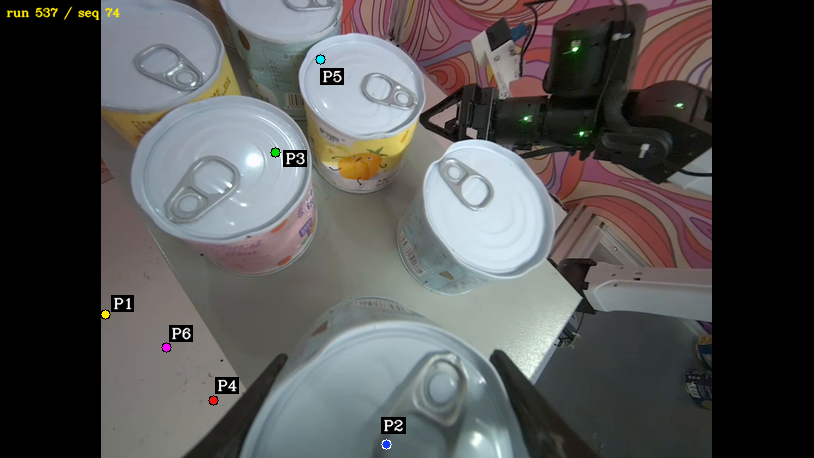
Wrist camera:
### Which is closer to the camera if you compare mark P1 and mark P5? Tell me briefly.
Mark P5 is in front.

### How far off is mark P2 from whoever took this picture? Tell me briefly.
Approximately 6.9cm.

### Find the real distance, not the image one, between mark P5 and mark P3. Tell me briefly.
Close to 6.6cm.

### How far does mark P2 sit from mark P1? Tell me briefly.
Best guess: 59.6cm.

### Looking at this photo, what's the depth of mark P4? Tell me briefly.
I'd say 39.1cm.

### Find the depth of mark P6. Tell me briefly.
Roughly 39.5cm.

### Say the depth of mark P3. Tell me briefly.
Depth: 12.2cm.

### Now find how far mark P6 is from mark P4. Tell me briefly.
That's roughly 11.6cm.

